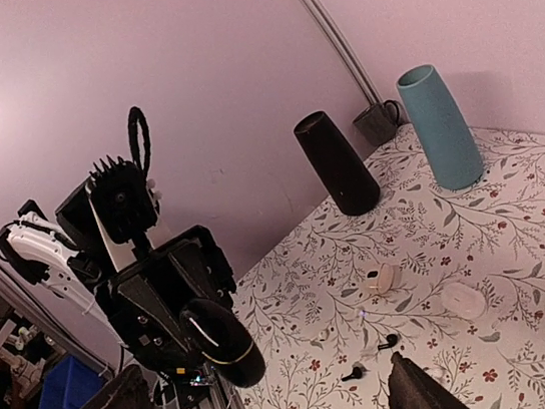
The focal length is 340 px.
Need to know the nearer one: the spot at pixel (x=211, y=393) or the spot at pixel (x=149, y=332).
The spot at pixel (x=149, y=332)
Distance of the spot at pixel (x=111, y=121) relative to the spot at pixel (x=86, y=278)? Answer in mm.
About 436 millimeters
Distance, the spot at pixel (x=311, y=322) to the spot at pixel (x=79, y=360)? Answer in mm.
About 626 millimeters
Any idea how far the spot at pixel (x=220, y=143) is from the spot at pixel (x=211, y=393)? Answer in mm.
About 531 millimeters
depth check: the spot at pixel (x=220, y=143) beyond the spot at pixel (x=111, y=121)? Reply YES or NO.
YES
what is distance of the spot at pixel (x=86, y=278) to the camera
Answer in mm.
About 353 millimeters
